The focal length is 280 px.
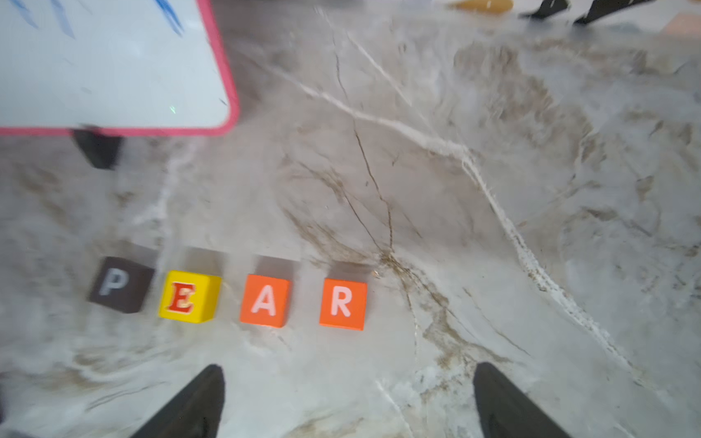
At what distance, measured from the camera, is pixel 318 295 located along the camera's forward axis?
0.660ft

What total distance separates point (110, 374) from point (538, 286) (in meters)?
0.31

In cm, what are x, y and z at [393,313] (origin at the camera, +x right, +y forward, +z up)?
(3.1, 19.8, -6.3)

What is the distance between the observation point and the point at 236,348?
194 millimetres

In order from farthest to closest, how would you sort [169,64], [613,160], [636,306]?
[613,160], [636,306], [169,64]

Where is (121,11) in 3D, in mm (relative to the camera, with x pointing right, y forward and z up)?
(-125, 152, 106)

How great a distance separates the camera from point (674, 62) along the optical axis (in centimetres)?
24.0

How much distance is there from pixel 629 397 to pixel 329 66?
0.32 meters

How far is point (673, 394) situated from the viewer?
0.19 metres

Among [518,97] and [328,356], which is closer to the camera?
[328,356]

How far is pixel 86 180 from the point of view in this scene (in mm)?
219

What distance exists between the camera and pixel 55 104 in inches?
7.48

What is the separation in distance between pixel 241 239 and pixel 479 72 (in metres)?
0.23

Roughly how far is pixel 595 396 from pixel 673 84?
0.809ft

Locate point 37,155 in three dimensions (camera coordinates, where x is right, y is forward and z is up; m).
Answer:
(-0.252, 0.223, 0.048)

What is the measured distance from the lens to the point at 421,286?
202 mm

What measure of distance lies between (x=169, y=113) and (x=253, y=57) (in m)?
0.09

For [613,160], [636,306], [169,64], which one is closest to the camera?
[169,64]

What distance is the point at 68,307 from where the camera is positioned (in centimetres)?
20.0

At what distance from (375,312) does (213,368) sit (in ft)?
0.42

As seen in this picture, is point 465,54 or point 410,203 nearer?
point 410,203

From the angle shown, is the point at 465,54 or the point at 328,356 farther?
the point at 465,54

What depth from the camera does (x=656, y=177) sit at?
21.8 cm
